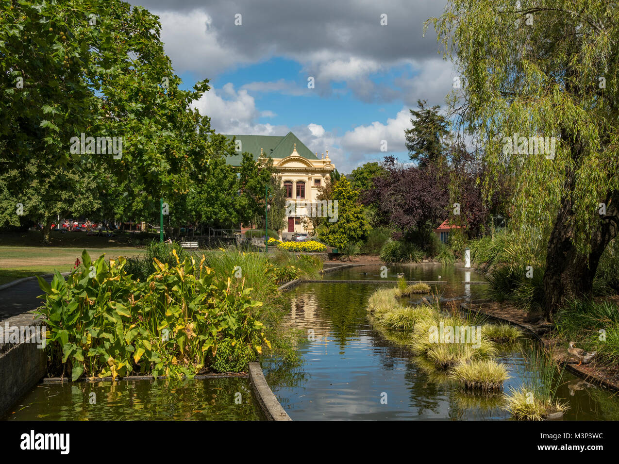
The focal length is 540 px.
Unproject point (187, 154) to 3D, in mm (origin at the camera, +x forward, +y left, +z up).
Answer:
(16735, 3803, 2432)

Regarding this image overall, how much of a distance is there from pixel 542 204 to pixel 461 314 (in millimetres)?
5062

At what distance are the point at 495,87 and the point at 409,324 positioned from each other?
18.5 feet

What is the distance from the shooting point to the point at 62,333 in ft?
24.2

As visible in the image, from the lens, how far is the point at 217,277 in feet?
36.5

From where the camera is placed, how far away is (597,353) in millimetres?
8598

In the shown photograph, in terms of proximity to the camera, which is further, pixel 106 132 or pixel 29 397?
pixel 106 132

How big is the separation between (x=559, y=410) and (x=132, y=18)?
17.4m

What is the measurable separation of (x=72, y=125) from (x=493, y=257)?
50.5ft

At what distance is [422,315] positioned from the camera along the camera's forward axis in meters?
12.5

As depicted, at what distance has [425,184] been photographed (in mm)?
38091

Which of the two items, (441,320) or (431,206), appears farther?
(431,206)

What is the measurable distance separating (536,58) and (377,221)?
31.0 metres

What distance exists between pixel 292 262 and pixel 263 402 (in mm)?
18131

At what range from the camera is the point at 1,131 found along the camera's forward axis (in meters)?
9.23

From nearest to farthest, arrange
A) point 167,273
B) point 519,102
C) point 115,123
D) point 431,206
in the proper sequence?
point 167,273, point 519,102, point 115,123, point 431,206

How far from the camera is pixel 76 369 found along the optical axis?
24.3 ft

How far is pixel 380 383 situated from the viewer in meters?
7.82

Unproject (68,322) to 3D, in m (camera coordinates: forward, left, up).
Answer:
(7.48, 3.36, -1.26)

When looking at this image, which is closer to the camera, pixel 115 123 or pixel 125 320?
pixel 125 320

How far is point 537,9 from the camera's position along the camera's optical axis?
11.2 meters

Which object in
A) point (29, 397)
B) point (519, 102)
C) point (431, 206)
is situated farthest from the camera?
point (431, 206)

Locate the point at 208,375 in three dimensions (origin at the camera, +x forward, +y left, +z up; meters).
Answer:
(8.08, 1.52, -2.16)
